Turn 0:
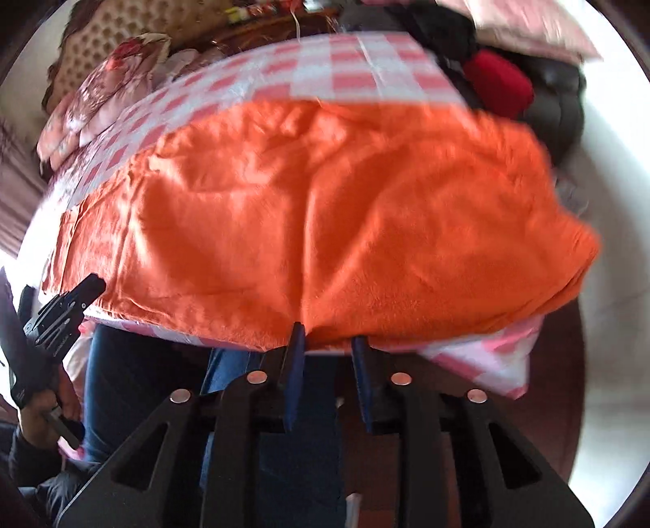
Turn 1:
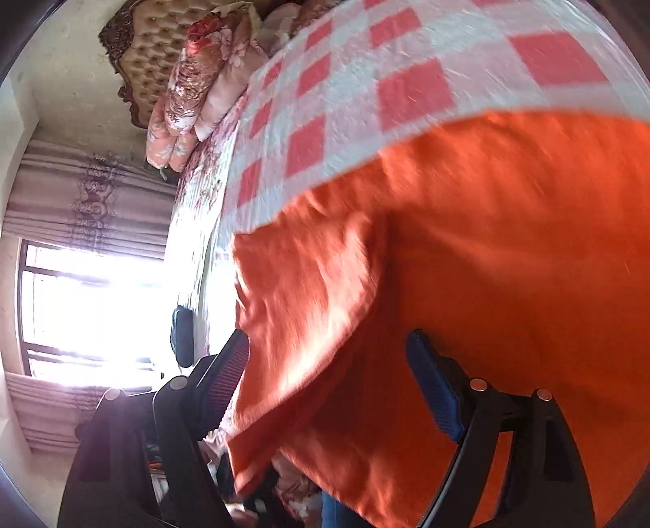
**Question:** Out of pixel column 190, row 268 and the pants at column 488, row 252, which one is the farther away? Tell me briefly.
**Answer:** I think pixel column 190, row 268.

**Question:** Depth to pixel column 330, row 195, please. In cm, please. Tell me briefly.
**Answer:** 15.2 cm.

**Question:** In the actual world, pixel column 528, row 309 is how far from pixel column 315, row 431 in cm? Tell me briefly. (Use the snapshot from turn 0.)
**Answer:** Just about 19.0 cm.

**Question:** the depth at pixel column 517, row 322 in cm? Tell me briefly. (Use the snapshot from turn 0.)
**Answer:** Roughly 11.8 cm from the viewpoint.

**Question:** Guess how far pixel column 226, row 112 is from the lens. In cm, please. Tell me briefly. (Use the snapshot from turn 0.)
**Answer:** That's 21.2 cm.

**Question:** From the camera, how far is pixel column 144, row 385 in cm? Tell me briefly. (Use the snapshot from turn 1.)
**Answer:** It's 190.1 cm away.

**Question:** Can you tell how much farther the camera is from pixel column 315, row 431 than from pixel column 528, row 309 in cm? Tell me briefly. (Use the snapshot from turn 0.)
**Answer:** It's 7.0 cm farther away.

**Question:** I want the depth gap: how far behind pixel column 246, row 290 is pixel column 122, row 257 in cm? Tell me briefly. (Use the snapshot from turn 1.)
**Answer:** It's 145.1 cm deeper.

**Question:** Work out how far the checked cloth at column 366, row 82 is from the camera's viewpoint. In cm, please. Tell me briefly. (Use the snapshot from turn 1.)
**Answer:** Somewhere near 15.7 cm.

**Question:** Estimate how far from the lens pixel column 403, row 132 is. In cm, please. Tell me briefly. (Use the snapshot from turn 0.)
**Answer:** The camera is 16.7 cm from pixel column 403, row 132.

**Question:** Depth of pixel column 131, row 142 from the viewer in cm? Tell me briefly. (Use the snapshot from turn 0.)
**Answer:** 30.9 cm or so.

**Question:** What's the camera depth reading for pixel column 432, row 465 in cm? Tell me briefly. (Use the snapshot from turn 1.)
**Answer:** Roughly 9.0 cm from the viewpoint.

